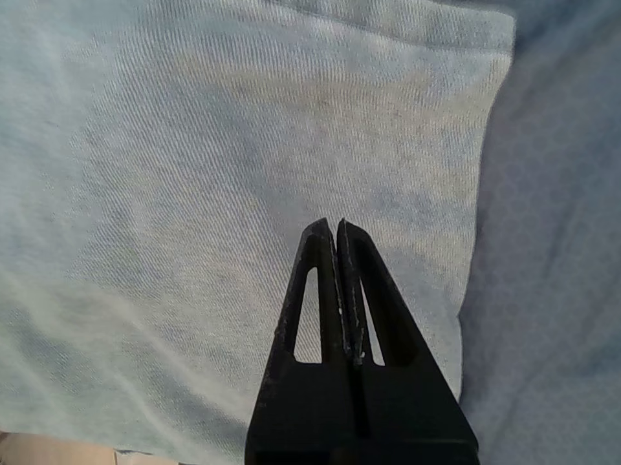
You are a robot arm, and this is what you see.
**Question:** From the camera, how far is the spot at 81,340 in centimetres? Answer in a sentence.
**Answer:** That's 21.0 cm.

**Question:** From the camera, how far is the spot at 192,357 in centimetres? Answer in a sentence.
**Answer:** That's 20.0 cm.

**Question:** From the camera, how far is the spot at 438,168 in centimetres? Answer in a sentence.
**Answer:** That's 17.7 cm.

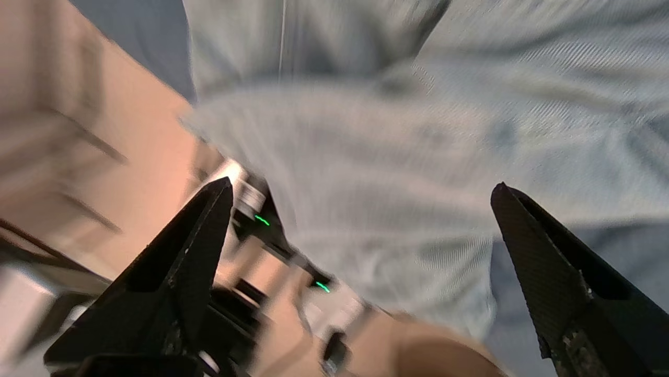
**Question:** From the camera, how far is the spot at 536,71 in centimetres? Answer in a sentence.
**Answer:** That's 16.9 cm.

**Question:** From the camera, how far is the spot at 580,53 in centimetres? Answer in a sentence.
**Answer:** That's 15.8 cm.

**Question:** From the camera, how far is the spot at 113,22 in centimetres? Answer in a sentence.
**Answer:** That's 31.2 cm.

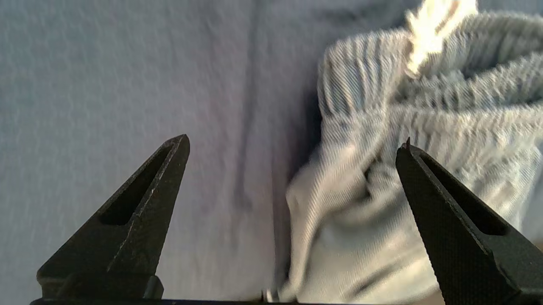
**Question:** From the camera, how far is the spot at 282,252 in centimetres? Answer in a sentence.
**Answer:** That's 20.4 cm.

**Question:** From the camera, how far is the joggers at pixel 382,169 in centimetres? Answer in a sentence.
**Answer:** That's 16.2 cm.

**Question:** From the camera, how far is the spot at 448,45 in centimetres? Answer in a sentence.
**Answer:** That's 16.8 cm.

